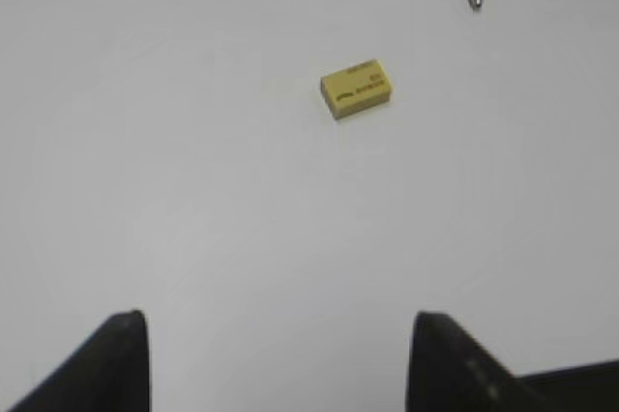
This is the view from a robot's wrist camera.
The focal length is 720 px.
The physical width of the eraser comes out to 0.02 meters.
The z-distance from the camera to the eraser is 0.37 meters.
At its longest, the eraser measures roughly 0.04 meters.
